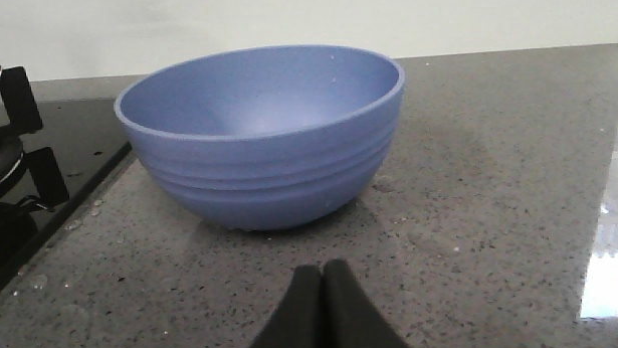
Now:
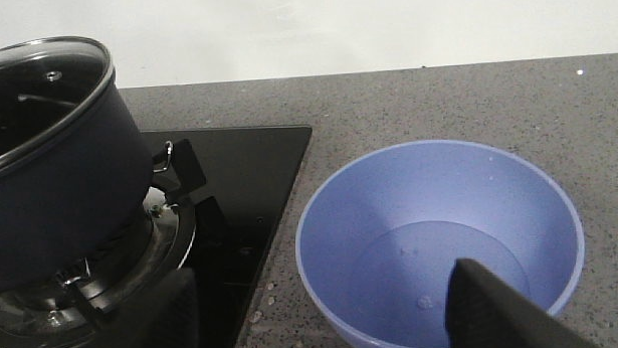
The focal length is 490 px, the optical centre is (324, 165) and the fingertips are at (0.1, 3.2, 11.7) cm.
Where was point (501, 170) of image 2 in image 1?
[344, 69]
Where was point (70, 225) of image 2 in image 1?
out of view
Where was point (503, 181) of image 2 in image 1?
[346, 81]
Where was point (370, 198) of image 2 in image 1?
[210, 102]
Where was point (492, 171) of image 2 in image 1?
[335, 72]
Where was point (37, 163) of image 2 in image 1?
out of view
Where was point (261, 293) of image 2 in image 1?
[86, 208]
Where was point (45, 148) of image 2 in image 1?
out of view
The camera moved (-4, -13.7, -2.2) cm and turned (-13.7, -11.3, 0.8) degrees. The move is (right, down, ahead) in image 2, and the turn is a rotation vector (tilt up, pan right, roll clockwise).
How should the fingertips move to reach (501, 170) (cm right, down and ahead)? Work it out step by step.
Same point in image 1: (344, 69)
Lens distortion: small
Corrected for the turn = (344, 69) rotated by (13.7, 11.3, -0.8) degrees = (447, -68)
Shift in y = -68 - 170 = -238 px
Pixels from centre = -68 - 165 = -233 px
Depth = (focal length × move down - pixels from centre × move ahead) / shift = (490 × (-13.7) - (-233) × (-2.2)) / (-238) = (-6713 - 512.6) / (-238) = -7225.6 / (-238) = 30.4 cm
Right of the camera = (x - centre x) × depth / focal length = (501 - 324) × 30.4 / 490 = 11.0 cm
Down from the camera = (y - centre y) × depth / focal length = (170 - 165) × 30.4 / 490 = 0.3 cm
Offset = (right, down, depth) - fingertips = (11.0, 0.3, 30.4) - (0.1, 3.2, 11.7) = (10.9, -2.9, 18.7) cm
Is that point where the fingertips would close? no
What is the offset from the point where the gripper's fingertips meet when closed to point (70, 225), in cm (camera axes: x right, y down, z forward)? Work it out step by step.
Same point in image 1: out of view, so can't triangulate
Depth by eye ≈ 29.4 cm
Right of the camera ≈ -15.0 cm
Down from the camera ≈ 3.6 cm
Offset = (right, down, depth) - fingertips = (-15.0, 3.6, 29.4) - (0.1, 3.2, 11.7) = (-15.1, 0.4, 17.7) cm
Is that point where the fingertips would close? no
